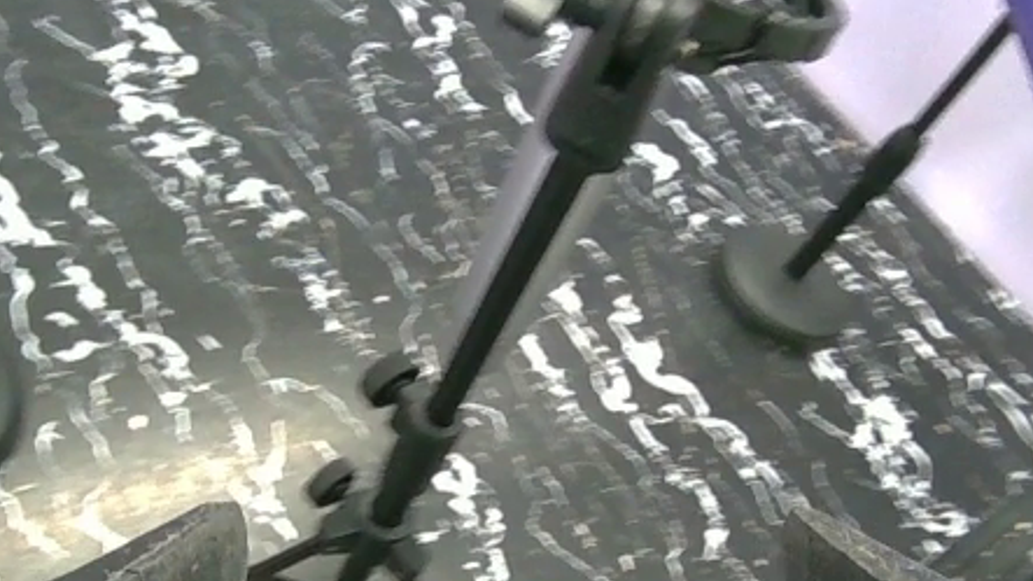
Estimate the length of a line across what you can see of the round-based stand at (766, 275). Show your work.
Physical span ≈ 10.3 cm
Opposite edges: (729, 235), (827, 342)
Apparent span = √((827 - 729)² + (342 - 235)²) = 145 px
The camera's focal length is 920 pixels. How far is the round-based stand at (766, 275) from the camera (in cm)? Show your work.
Depth = focal length · physical span / apparent span = 920 · 10.3 / 145 = 65.4 cm
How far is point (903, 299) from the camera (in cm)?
72.3
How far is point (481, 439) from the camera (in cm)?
49.7
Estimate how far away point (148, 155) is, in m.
0.521
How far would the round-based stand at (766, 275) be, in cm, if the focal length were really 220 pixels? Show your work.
Depth = focal length · physical span / apparent span = 220 · 10.3 / 145 = 15.6 cm
